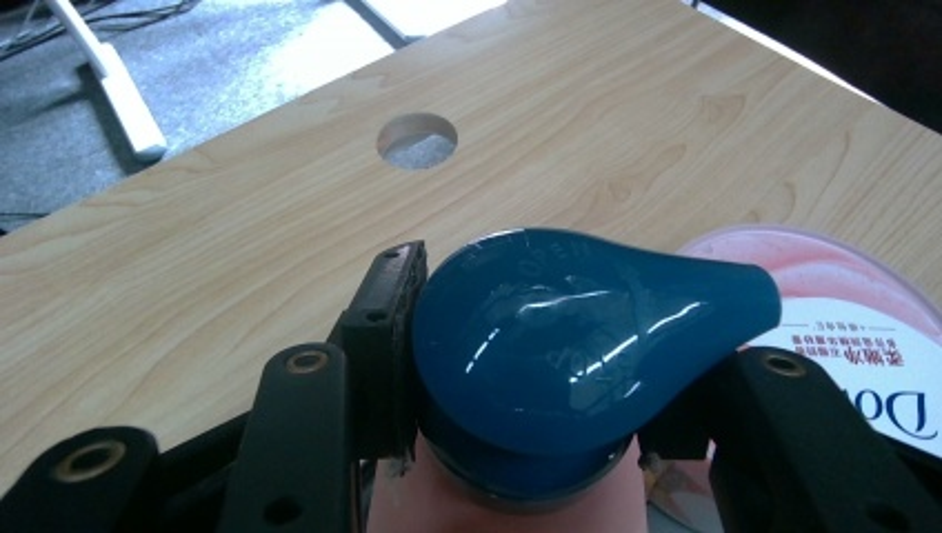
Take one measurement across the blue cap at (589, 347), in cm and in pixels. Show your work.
Actual span ≈ 3.8 cm
Edges: (494, 236), (650, 418)
Apparent span = sqrt((650 - 494)^2 + (418 - 236)^2) = 240 px
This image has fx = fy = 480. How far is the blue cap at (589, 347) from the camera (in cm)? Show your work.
Distance from the camera = focal length * actual span / apparent span = 480 * 3.8 / 240 = 7.6 cm
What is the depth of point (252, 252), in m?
0.255
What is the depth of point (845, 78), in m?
1.036
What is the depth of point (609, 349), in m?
0.071
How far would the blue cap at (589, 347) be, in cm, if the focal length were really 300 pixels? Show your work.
Distance from the camera = focal length * actual span / apparent span = 300 * 3.8 / 240 = 4.8 cm
